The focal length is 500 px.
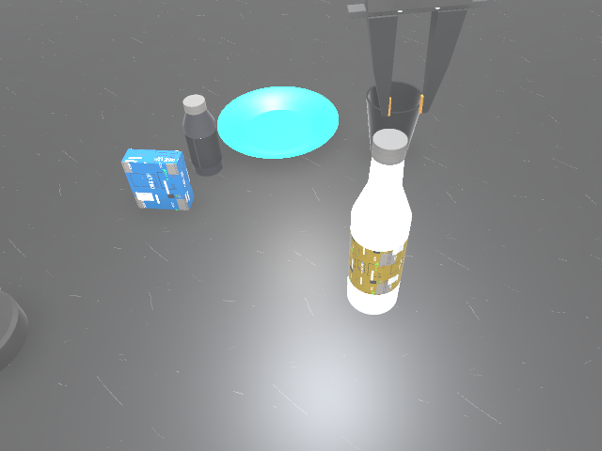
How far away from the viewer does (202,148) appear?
2.359 ft

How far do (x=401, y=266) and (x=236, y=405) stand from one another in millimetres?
224

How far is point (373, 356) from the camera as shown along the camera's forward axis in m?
0.546

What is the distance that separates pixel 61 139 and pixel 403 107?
1.834ft

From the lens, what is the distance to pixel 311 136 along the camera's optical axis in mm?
806

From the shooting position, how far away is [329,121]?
2.664 ft

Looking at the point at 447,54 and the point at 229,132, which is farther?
the point at 229,132

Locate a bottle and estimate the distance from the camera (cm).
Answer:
[379,228], 47.8 cm

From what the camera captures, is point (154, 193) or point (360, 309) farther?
point (154, 193)

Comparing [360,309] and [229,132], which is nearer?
[360,309]

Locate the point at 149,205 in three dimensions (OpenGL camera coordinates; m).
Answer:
(-0.215, 0.029, -0.709)

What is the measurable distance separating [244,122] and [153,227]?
0.832 ft

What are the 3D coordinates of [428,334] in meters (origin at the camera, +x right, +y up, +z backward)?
(0.143, -0.122, -0.563)

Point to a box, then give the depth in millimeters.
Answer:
(158, 178), 669 millimeters

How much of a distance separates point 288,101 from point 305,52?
0.632ft

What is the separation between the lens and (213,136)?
2.356ft

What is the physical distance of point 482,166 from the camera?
0.750 m

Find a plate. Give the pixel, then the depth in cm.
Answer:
[277, 122], 83.7 cm

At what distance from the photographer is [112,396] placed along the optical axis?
0.525 m

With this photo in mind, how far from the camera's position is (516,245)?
0.645 meters
